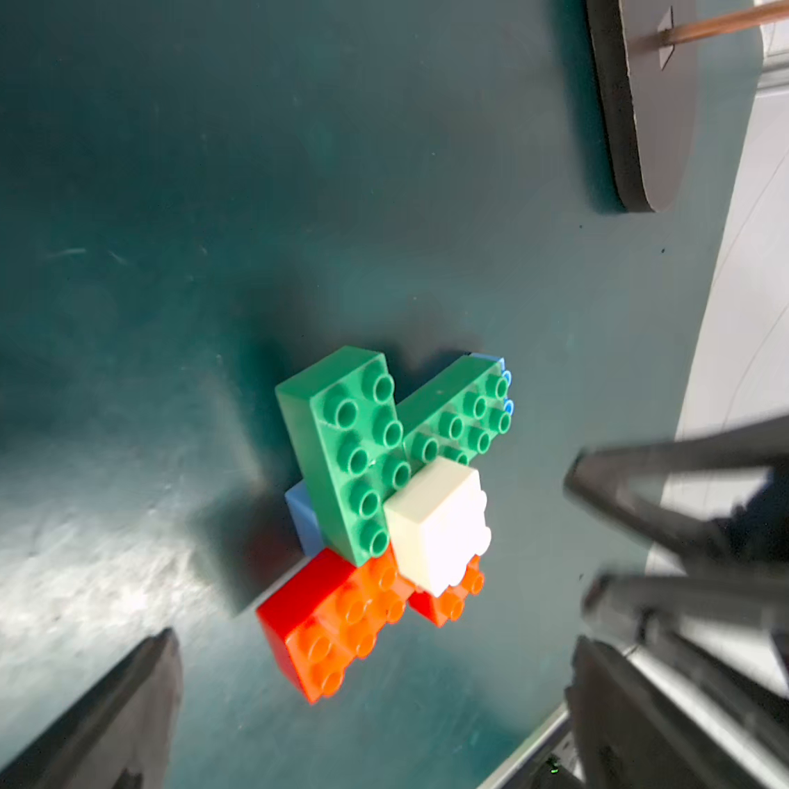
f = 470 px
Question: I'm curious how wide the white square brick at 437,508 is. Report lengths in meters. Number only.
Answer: 0.038

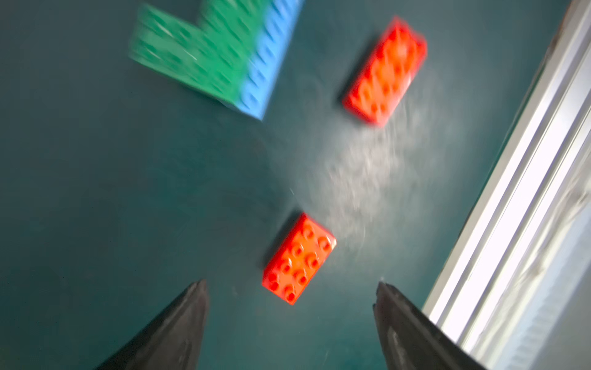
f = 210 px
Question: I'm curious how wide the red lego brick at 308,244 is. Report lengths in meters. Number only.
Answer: 0.035

